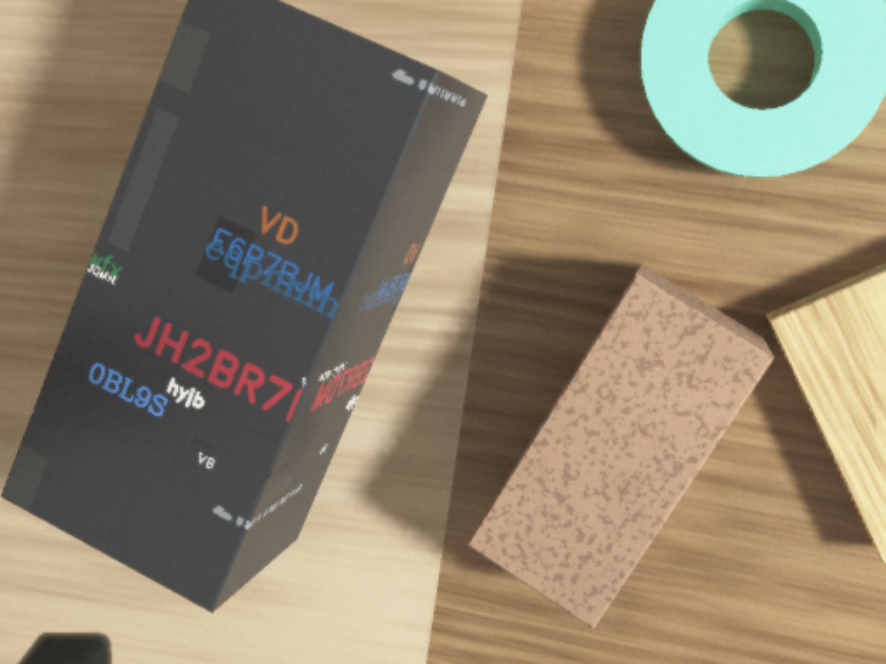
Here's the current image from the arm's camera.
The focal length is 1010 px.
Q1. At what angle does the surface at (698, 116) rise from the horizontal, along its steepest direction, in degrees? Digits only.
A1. 0

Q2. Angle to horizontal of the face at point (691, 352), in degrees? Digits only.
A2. 0

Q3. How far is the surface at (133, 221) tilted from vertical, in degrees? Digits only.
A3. 90

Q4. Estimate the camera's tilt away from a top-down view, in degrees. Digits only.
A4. 16

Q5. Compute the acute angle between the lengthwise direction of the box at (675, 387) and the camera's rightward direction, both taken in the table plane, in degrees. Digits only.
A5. 59

